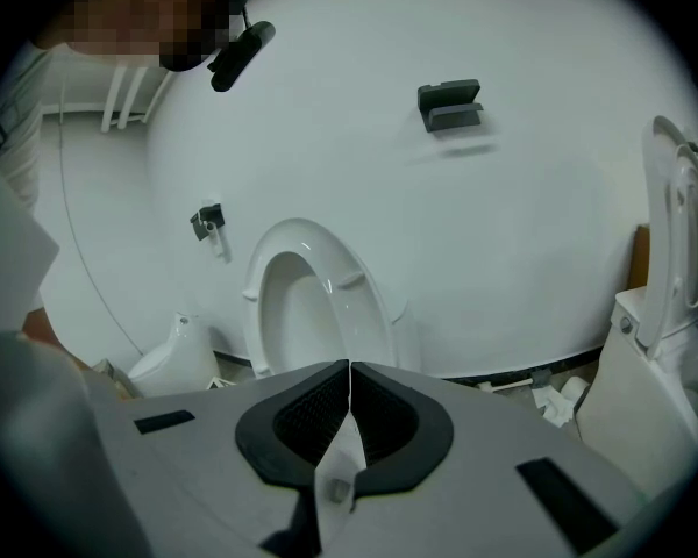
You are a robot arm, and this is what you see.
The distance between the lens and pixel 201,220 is 68.3 centimeters.
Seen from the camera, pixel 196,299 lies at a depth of 117.1 centimeters.
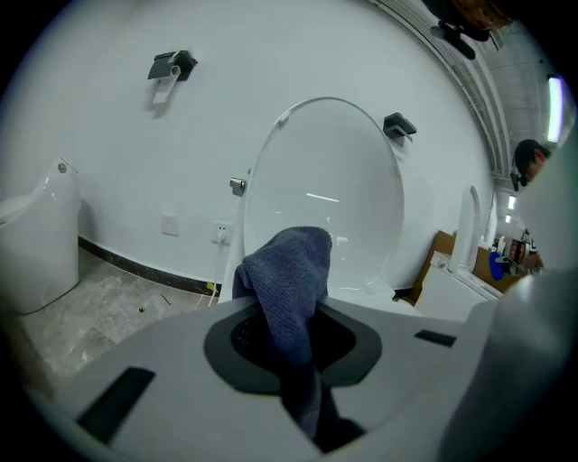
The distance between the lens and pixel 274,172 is 21.1 centimeters.
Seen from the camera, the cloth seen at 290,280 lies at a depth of 8.0 centimeters.
